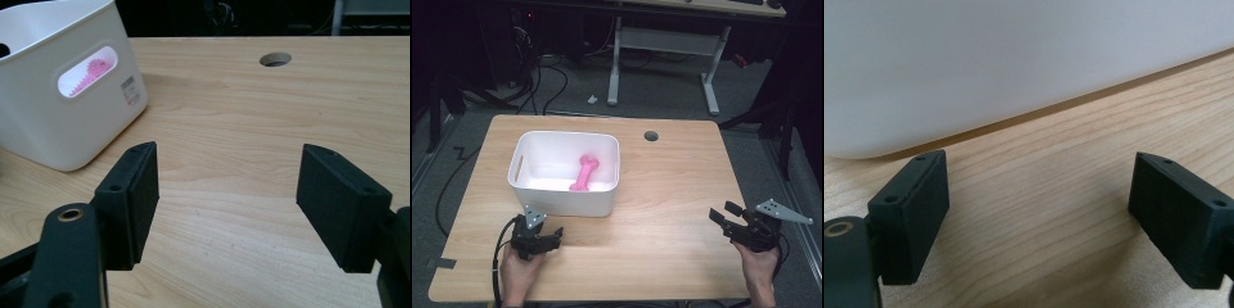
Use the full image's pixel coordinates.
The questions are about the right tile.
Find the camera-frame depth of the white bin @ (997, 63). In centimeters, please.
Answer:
8.8 cm
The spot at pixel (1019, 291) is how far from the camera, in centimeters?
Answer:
9.1 cm
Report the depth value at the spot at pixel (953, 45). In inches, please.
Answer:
3.0 in
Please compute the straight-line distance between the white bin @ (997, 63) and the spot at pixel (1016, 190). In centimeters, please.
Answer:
4.8 cm
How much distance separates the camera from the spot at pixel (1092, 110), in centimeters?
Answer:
12.9 cm
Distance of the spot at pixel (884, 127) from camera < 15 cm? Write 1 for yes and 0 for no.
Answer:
1
